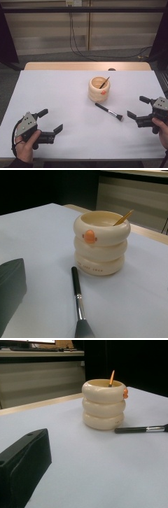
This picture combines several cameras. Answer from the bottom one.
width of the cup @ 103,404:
9.6 cm
